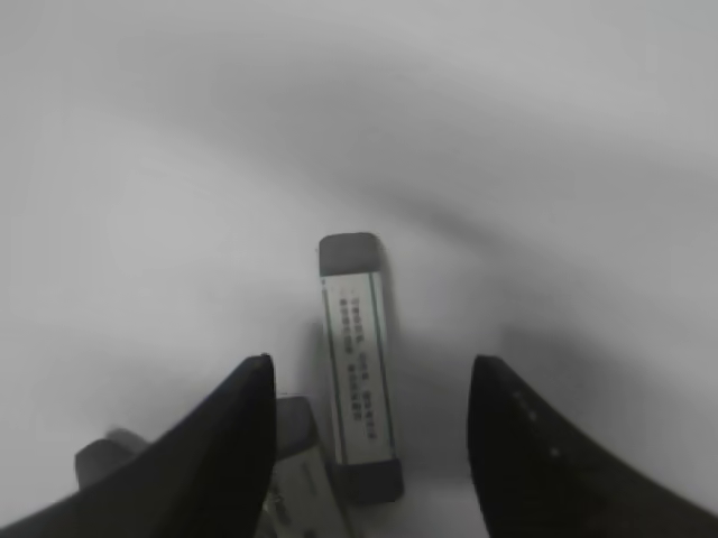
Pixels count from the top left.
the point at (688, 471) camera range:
5.8 in
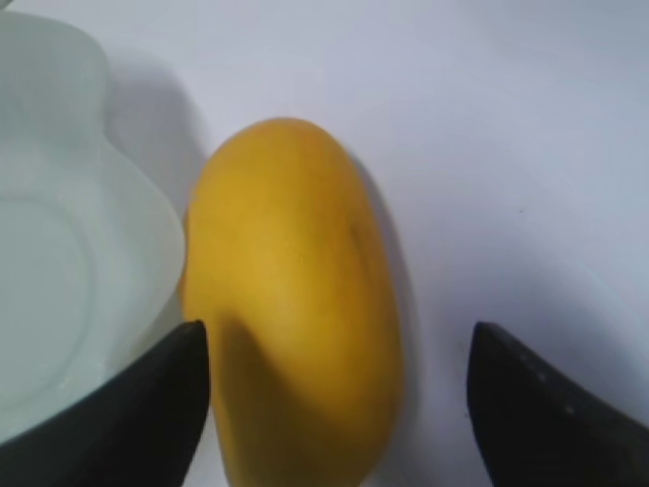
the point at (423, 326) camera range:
6.9 in
